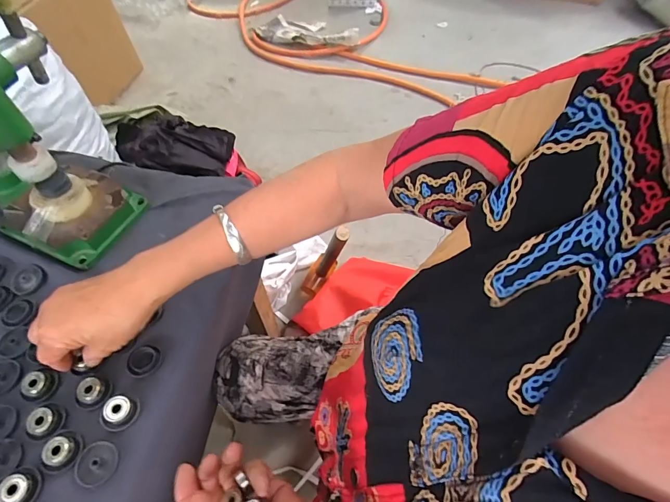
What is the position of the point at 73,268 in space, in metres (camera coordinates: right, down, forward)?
(-0.304, 0.021, 0.440)

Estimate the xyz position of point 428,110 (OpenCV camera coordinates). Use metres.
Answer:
(0.347, -0.523, 1.410)

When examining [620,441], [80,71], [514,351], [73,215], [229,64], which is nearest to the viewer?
[620,441]

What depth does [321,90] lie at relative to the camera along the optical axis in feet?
4.777

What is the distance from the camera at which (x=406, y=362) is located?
265mm

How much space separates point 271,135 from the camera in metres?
1.315

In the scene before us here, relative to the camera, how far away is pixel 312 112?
1.400 metres

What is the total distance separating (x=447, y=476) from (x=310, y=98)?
146.5cm

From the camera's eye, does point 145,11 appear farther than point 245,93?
Yes

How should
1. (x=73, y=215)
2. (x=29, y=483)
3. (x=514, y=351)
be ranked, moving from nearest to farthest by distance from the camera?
(x=514, y=351) < (x=29, y=483) < (x=73, y=215)

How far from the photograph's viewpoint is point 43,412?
1.130ft

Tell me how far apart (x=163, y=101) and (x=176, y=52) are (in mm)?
327

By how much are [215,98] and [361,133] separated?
0.570 meters

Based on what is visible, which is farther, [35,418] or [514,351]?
[35,418]

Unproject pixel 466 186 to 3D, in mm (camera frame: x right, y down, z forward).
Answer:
(95, -47, 274)

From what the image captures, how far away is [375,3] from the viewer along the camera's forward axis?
1948 mm

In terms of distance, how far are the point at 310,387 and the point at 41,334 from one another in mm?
277

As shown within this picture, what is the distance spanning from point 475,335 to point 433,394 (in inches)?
2.06

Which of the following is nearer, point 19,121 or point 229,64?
point 19,121

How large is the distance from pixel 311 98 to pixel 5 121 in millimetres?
1229

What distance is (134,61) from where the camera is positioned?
145.9 centimetres

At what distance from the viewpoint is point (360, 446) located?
1.063 feet

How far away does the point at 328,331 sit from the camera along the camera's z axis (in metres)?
0.511
